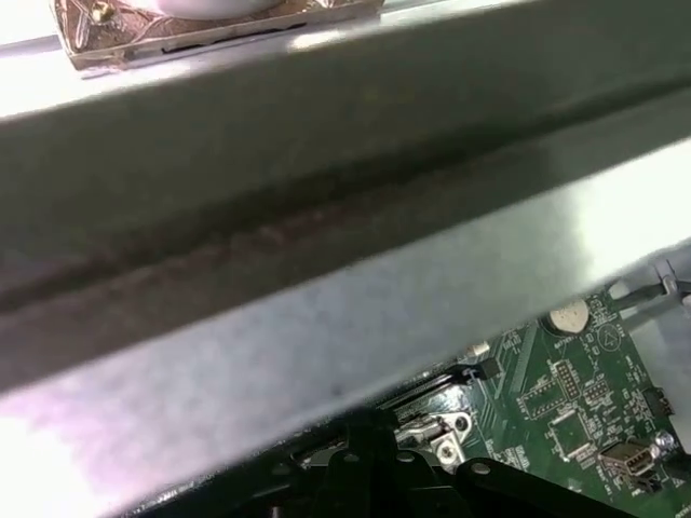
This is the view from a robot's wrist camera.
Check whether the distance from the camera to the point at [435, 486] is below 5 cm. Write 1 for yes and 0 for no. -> 0
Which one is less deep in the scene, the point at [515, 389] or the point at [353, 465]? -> the point at [353, 465]
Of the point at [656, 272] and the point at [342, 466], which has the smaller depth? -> the point at [342, 466]
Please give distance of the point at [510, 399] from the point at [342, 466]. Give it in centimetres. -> around 12 cm
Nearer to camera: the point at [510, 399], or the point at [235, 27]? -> the point at [510, 399]
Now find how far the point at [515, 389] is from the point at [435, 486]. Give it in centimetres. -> around 11 cm
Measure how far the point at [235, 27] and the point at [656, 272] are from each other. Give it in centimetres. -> around 26 cm
